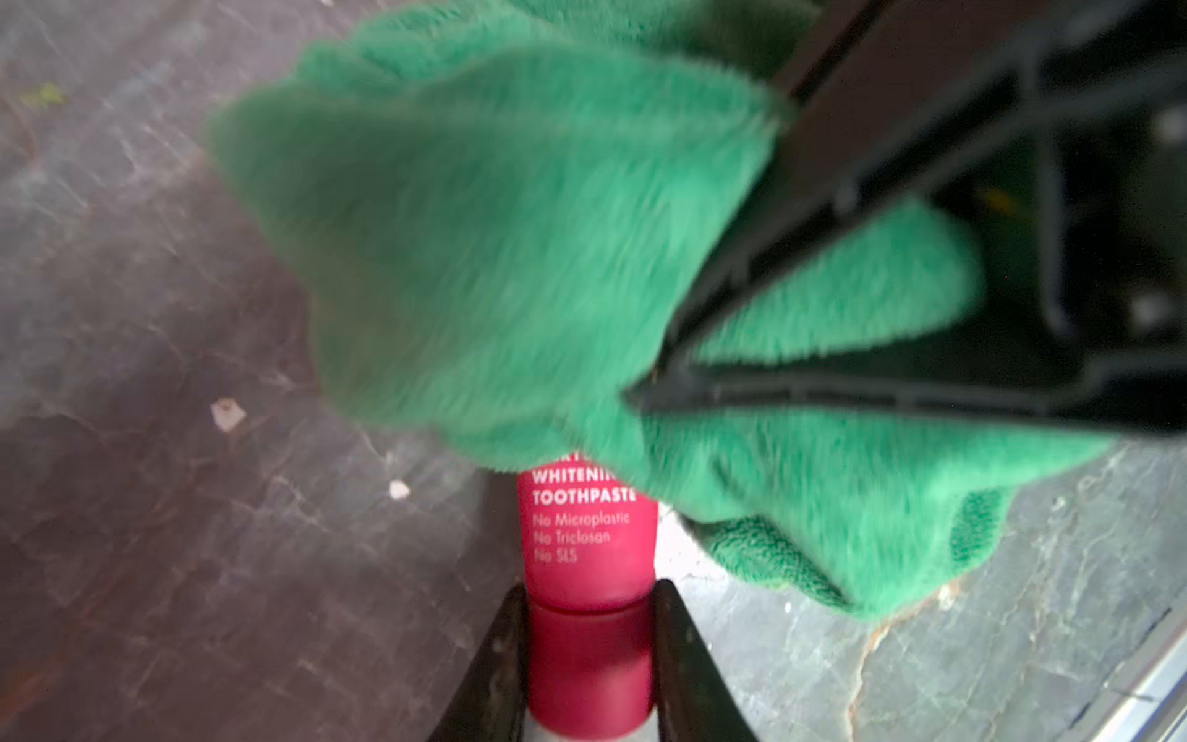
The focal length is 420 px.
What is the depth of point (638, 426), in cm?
8.1
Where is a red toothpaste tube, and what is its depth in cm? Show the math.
Location: (587, 521)
Endpoints: (529, 600), (649, 594)
Apparent size = √((649 - 529)² + (600 - 594)²) = 120 px
Actual size ≈ 2.4 cm
Depth = focal length · actual size / apparent size = 420 · 2.4 / 120 = 8.4 cm
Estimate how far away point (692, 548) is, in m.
0.114
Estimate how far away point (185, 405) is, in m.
0.100
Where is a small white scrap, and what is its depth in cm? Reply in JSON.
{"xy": [229, 413], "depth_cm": 10.1}
